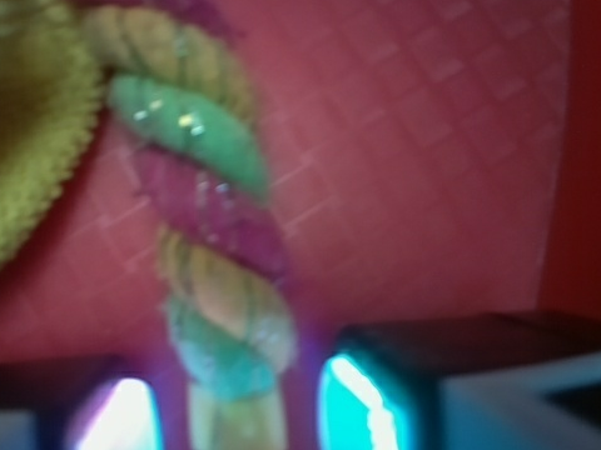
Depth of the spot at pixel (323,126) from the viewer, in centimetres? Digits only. 6.9
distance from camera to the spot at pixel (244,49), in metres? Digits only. 0.068
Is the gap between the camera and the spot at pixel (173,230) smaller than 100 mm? yep
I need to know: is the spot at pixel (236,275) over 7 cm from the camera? nope
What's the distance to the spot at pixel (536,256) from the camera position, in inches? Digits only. 2.9
